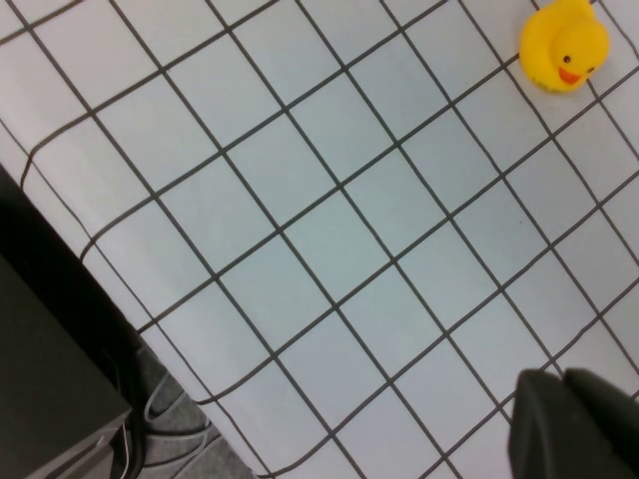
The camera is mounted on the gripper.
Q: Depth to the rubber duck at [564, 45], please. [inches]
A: Roughly 12.1 inches from the viewpoint.
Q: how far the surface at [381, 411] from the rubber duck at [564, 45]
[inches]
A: Just about 8.1 inches.
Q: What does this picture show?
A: A white surface marked with a dark grid is seen from above, with a small yellow toy duck on it, a dark object at the lower right and a dark box-like object and cables at the lower left.
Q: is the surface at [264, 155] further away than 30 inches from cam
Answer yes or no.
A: No
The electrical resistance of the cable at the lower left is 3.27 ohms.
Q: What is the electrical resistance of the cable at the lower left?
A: The cable's electrical resistance is 3.27 ohms.
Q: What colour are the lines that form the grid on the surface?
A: Black
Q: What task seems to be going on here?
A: A gripper may be about to pick up a toy from the gridded surface.
